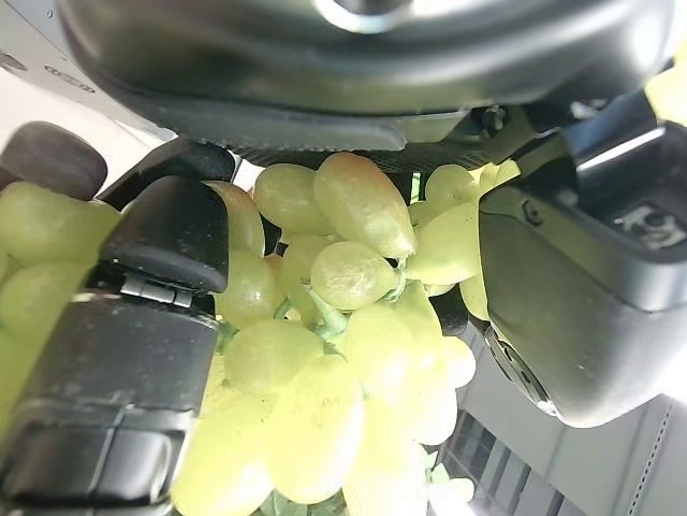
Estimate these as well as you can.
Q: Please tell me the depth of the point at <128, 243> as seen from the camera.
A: 0.061 m.
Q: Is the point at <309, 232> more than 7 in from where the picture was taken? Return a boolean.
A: False
